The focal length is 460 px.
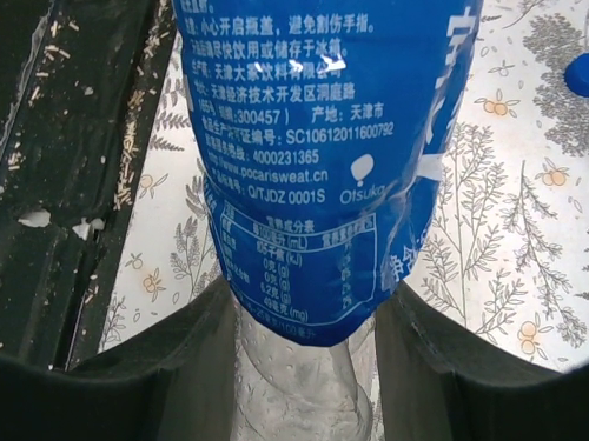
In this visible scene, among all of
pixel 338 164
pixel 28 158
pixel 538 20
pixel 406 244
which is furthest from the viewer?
pixel 538 20

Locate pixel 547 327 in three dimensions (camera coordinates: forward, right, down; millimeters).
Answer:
(269, 151, 64)

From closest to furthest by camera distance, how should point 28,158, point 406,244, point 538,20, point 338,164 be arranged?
point 338,164
point 406,244
point 28,158
point 538,20

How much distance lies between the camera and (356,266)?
77 mm

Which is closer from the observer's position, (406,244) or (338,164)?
(338,164)

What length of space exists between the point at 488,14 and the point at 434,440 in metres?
0.35

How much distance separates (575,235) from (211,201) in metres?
0.28

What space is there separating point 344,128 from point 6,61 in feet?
1.08

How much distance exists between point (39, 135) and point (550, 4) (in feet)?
1.25

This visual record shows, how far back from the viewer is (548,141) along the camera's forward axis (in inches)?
12.14

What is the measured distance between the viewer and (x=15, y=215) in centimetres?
28.3

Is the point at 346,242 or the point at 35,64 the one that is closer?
the point at 346,242

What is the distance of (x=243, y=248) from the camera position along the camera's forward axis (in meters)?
0.08

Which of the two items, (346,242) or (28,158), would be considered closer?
(346,242)

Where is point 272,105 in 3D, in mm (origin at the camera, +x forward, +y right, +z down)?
(64, -3, -16)

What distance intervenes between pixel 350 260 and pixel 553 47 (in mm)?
344

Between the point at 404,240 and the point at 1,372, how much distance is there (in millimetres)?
66

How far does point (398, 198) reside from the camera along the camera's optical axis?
7.8cm

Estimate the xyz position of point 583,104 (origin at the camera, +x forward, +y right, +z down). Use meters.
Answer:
(0.319, 0.207, -0.083)

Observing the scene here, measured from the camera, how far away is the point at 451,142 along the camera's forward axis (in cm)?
30.5

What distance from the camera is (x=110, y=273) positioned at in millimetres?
283

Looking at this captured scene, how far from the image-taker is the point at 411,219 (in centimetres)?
8.8

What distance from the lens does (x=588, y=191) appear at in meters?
0.30
